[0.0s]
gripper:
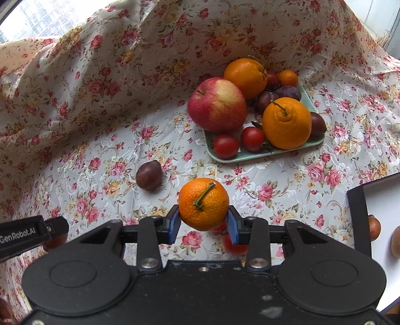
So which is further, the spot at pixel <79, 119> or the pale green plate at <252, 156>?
The spot at pixel <79, 119>
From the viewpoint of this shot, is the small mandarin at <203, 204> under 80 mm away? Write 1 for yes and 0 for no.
0
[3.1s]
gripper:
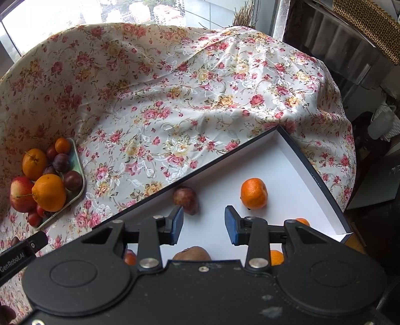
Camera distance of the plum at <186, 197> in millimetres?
240 mm
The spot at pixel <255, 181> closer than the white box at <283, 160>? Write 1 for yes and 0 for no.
1
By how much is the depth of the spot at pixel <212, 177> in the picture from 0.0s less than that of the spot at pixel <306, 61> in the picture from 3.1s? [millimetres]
73 mm
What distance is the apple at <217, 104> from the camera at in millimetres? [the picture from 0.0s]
207 mm
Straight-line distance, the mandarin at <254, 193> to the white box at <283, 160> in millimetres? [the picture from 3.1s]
96 mm
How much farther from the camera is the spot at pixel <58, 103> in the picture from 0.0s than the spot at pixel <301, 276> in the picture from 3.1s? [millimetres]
199 mm
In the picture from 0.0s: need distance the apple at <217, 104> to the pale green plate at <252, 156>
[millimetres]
83 mm
